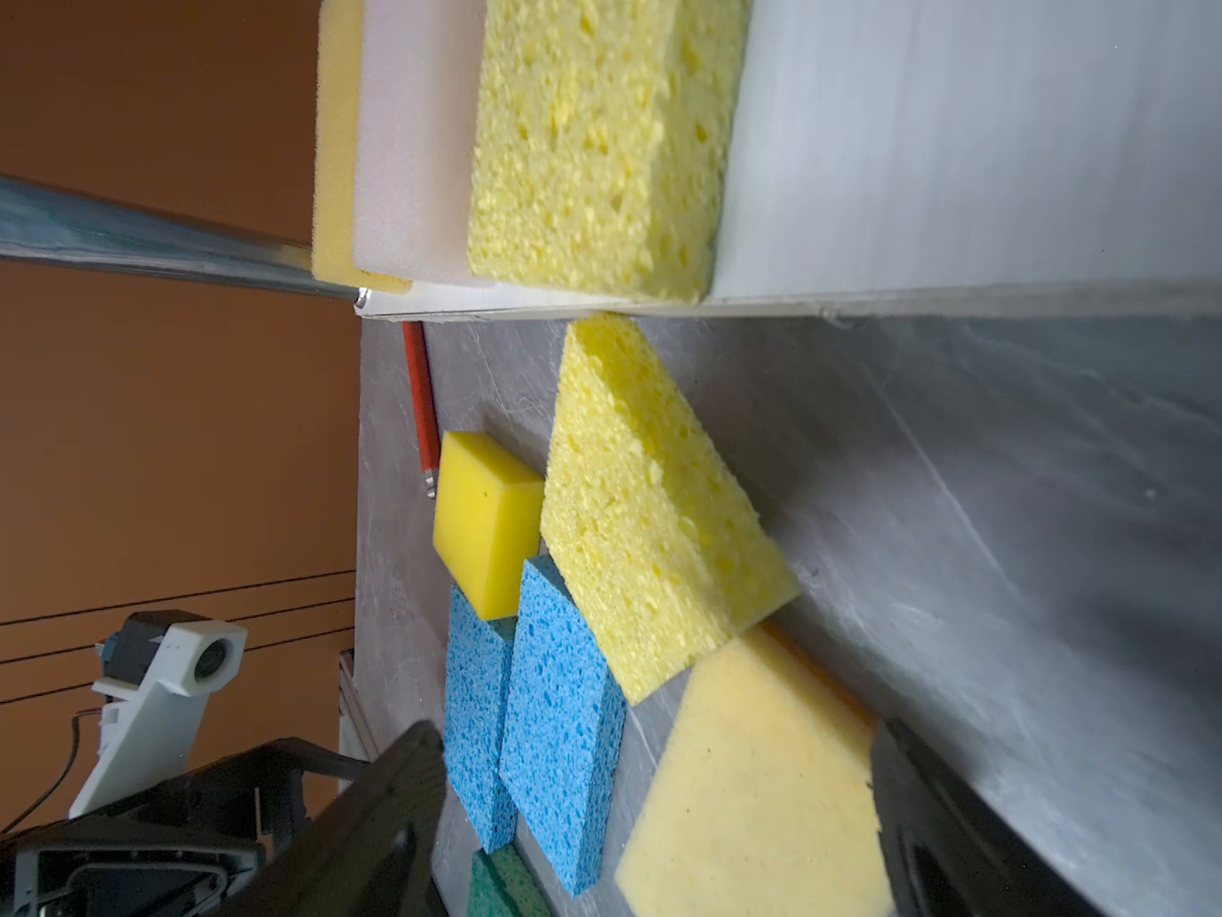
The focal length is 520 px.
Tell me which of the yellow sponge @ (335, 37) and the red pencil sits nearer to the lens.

yellow sponge

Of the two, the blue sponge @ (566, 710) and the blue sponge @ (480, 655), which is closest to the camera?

blue sponge @ (566, 710)

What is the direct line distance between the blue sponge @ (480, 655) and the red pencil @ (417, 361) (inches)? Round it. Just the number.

8

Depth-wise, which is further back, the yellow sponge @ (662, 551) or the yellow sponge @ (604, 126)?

yellow sponge @ (662, 551)

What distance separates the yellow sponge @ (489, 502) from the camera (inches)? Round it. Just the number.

10

